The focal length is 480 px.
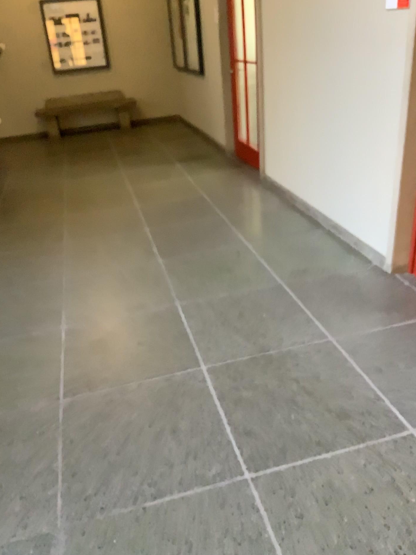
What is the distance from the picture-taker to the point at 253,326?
269cm

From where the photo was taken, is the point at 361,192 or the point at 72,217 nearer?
the point at 361,192

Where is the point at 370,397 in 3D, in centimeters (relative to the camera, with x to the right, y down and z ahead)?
(71, 52, 210)

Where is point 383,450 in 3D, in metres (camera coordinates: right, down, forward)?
(0.68, 0.66, 1.85)

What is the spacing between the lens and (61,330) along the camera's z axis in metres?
2.81

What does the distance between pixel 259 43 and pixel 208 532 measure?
4.40 metres

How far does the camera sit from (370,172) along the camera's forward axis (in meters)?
3.08

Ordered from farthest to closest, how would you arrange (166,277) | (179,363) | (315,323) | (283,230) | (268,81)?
(268,81)
(283,230)
(166,277)
(315,323)
(179,363)

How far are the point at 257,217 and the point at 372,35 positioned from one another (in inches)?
68.3

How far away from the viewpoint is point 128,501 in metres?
1.74

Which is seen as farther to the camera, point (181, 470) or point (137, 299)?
point (137, 299)

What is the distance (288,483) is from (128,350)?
1.15 meters

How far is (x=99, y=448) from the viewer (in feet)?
6.49

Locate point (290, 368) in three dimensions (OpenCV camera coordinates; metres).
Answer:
(0.40, 0.44, 2.33)

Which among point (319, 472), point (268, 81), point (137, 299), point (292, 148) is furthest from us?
point (268, 81)

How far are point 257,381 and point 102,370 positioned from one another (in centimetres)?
79

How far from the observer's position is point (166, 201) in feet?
15.6

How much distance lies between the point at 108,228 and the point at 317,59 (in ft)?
7.18

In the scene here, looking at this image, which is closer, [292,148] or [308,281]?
[308,281]

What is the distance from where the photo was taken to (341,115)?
130 inches

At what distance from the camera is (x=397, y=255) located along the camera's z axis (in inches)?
118

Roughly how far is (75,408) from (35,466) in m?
0.33

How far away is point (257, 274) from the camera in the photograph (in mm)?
3238
